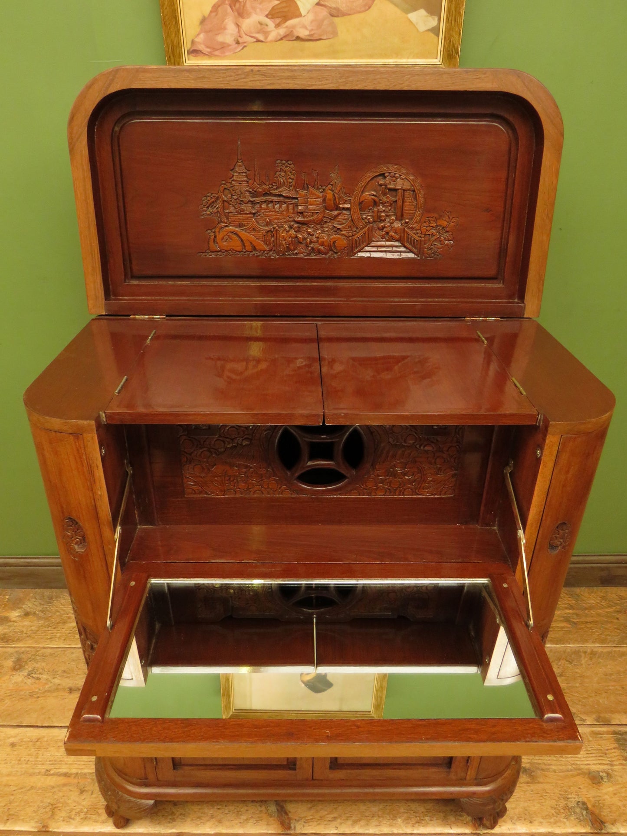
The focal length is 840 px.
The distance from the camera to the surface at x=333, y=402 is 1.36 m.
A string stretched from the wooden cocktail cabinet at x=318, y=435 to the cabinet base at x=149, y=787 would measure 0.78 m.
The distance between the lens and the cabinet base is 1.66 m.
